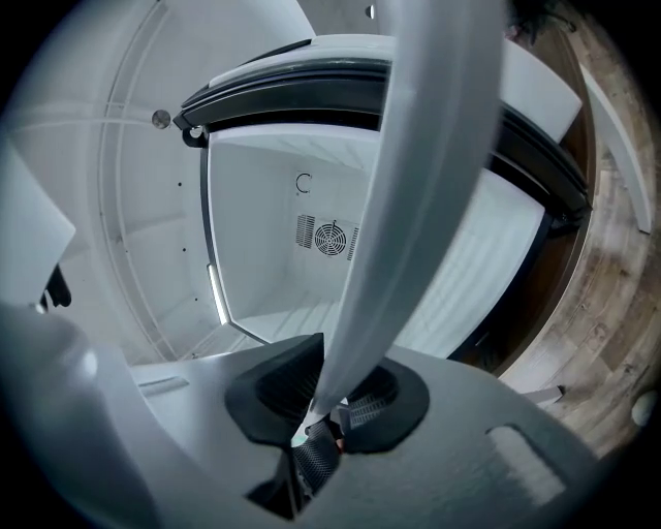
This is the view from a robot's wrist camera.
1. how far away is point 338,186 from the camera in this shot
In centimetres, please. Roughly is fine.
31 cm
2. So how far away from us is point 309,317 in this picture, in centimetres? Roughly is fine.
36 cm
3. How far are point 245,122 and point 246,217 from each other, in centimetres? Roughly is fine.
16 cm
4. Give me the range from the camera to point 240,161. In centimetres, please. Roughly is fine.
20 cm
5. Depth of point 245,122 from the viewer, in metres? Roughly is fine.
0.12 m
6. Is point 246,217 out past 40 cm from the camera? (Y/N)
N
